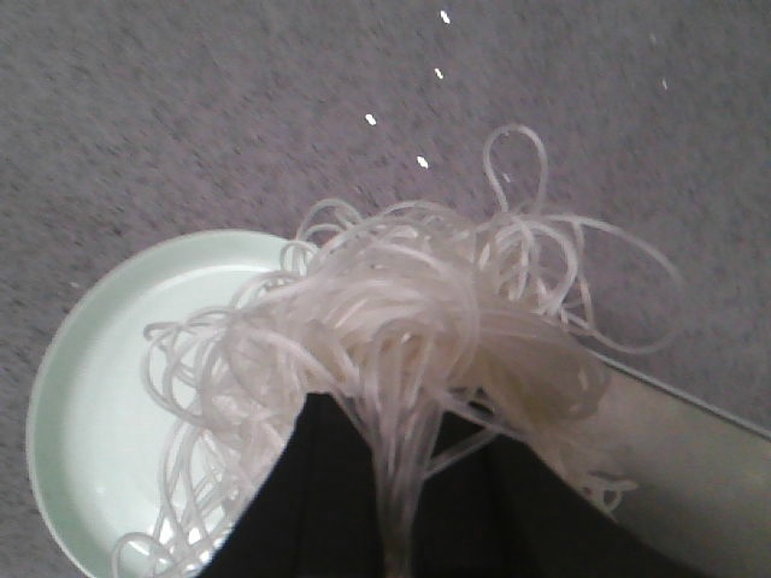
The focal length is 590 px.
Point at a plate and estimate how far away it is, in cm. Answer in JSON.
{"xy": [98, 430], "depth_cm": 30.7}
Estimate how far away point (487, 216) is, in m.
0.35
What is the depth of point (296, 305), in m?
0.14
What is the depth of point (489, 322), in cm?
12.7
